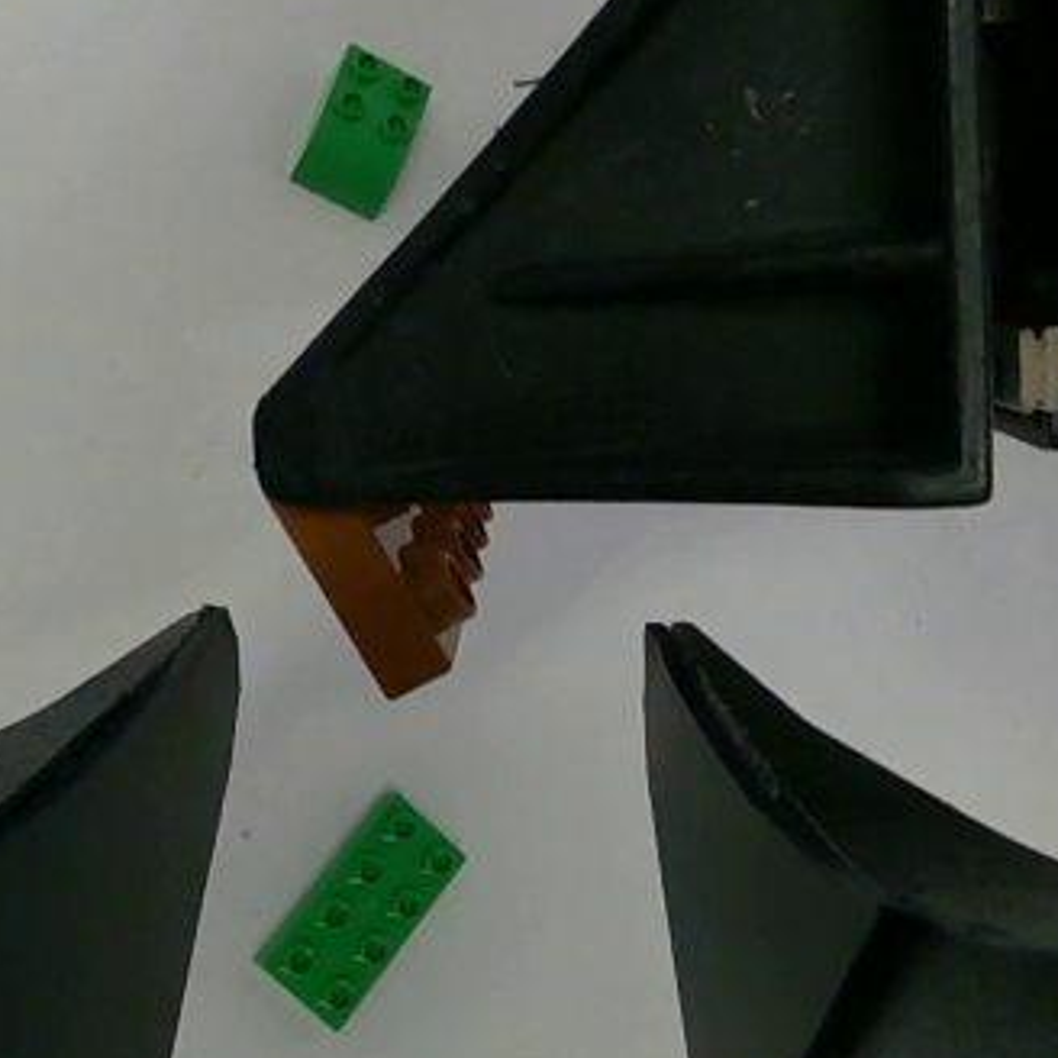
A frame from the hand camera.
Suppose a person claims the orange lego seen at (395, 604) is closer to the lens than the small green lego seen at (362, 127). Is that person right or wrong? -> right
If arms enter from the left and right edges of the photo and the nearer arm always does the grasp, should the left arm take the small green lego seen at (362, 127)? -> yes
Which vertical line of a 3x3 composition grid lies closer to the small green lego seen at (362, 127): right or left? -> left
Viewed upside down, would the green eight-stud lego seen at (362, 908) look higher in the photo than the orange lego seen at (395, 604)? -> yes
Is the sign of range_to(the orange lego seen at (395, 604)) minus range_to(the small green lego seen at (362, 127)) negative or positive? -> negative
